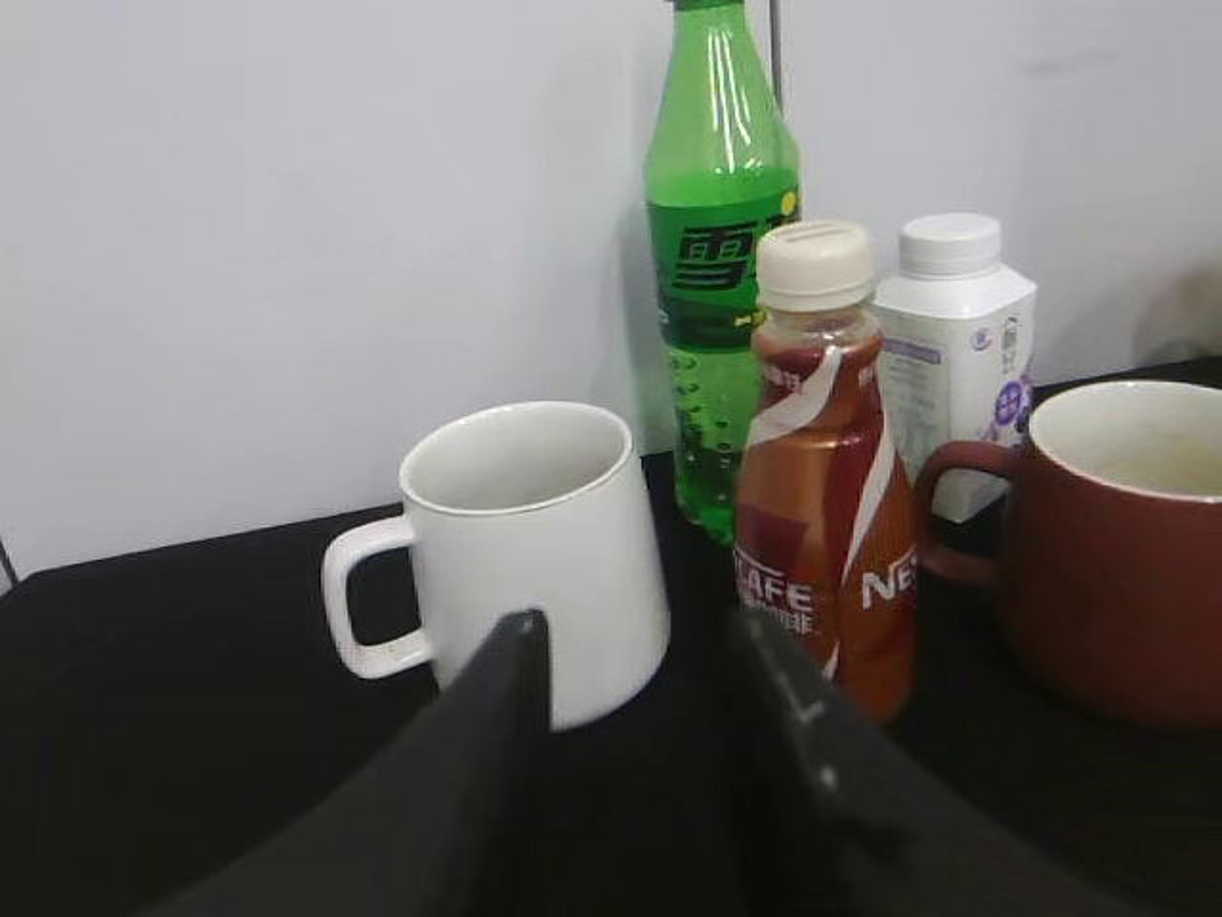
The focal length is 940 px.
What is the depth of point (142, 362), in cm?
41.7
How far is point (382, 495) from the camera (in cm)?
46.5
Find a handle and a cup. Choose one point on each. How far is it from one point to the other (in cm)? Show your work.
Handle: at (379, 660), depth ≈ 29.8 cm
Cup: at (482, 539), depth ≈ 26.8 cm
Difference in the image plane ≈ 5.5 cm
Depth difference = 29.8 − 26.8 = 3.0 cm
Straight-line distance = √(difference in the image plane² + depth difference²) = √(5.5² + 3.0²) = 6.3 cm
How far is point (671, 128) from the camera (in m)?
0.345
